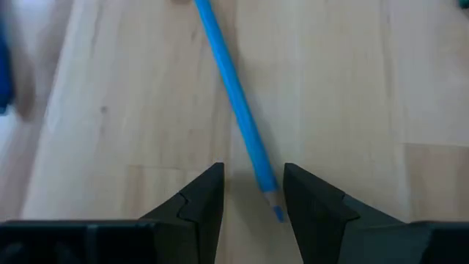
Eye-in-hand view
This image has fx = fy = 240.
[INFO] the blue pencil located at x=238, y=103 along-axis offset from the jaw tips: 1.8 centimetres
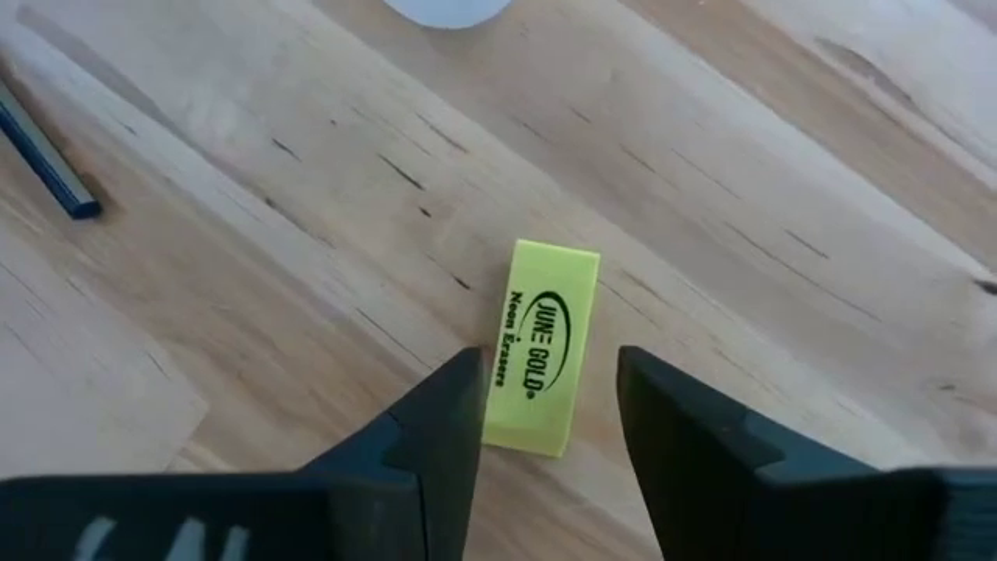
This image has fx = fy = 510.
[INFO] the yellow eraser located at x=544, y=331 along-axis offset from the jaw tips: 0.8 centimetres
